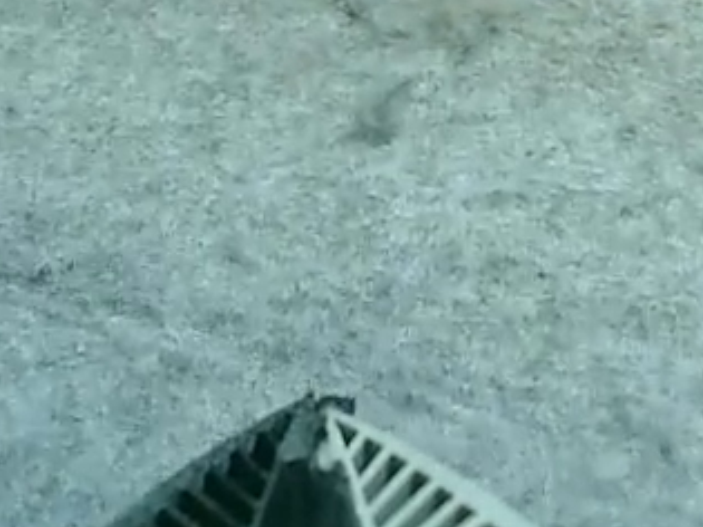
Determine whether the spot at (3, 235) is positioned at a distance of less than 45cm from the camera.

yes

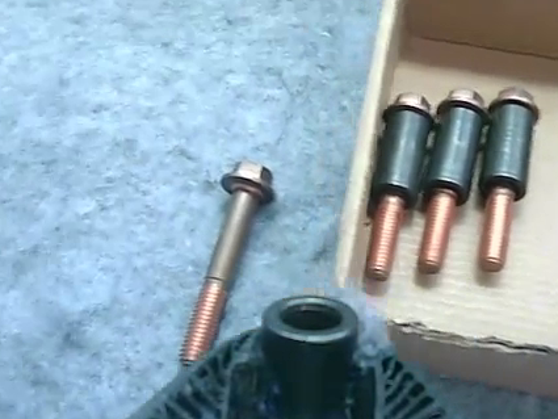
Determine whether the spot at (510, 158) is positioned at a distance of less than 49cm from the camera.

yes

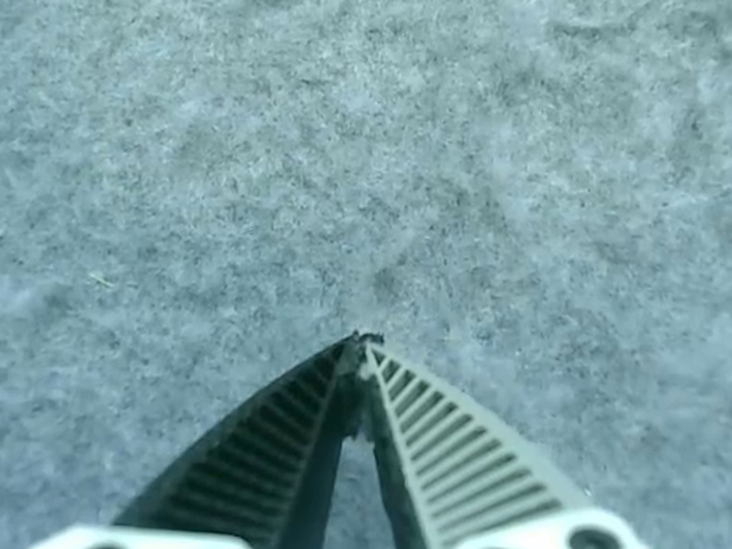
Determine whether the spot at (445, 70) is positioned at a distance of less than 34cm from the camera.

yes

